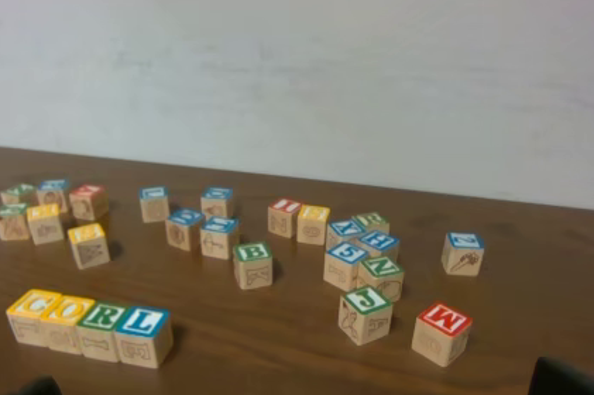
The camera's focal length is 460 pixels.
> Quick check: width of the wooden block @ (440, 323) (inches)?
1.5in wide.
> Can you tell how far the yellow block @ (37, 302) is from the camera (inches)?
The camera is 13.8in from the yellow block @ (37, 302).
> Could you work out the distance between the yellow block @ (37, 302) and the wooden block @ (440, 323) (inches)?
My estimate is 12.0in.
